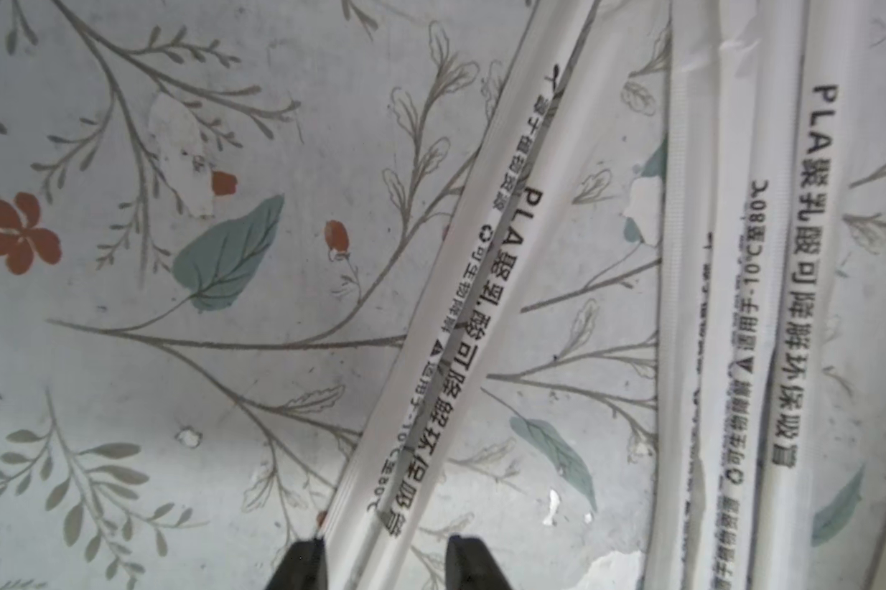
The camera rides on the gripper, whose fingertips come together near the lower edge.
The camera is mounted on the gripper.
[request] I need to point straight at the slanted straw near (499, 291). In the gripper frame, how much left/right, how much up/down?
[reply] right 25 mm / up 34 mm
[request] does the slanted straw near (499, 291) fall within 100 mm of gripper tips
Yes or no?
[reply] yes
